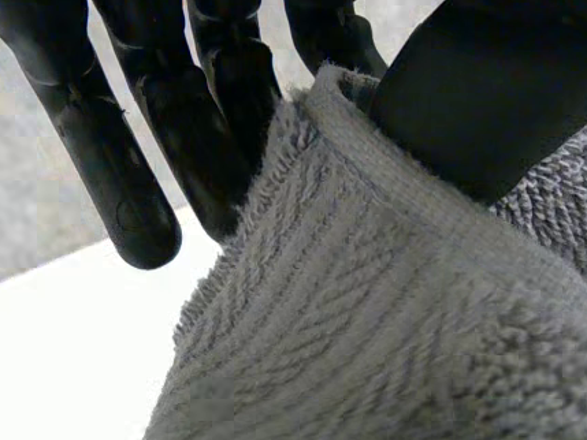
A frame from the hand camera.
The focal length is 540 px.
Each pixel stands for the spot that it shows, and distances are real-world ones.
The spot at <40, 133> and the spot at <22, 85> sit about 5.5 cm from each other.
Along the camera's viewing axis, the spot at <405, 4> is 78.1 cm out.
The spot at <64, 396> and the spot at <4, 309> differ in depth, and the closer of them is the spot at <64, 396>.
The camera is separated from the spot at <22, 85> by 61.5 cm.
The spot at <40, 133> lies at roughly 63.3 cm from the camera.
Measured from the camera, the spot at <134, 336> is 49.5 cm away.
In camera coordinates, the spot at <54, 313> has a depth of 55.8 cm.
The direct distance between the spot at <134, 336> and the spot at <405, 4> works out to 59.2 cm.
